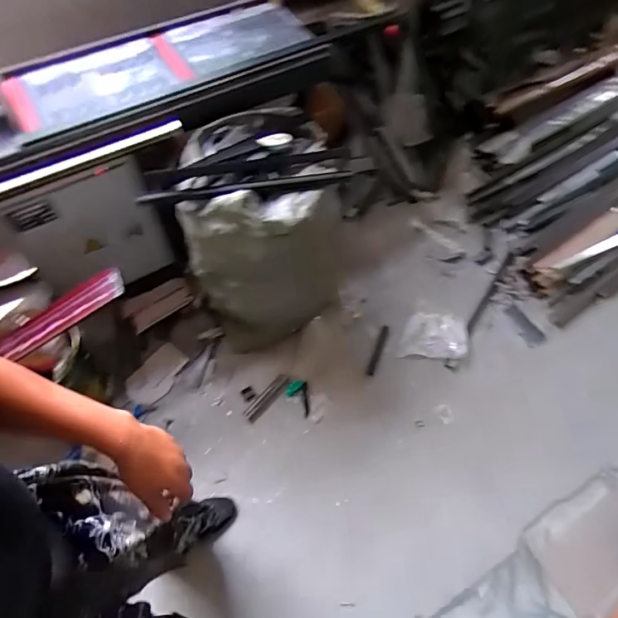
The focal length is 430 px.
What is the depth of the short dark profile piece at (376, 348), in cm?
155.4
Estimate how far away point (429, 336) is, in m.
1.579
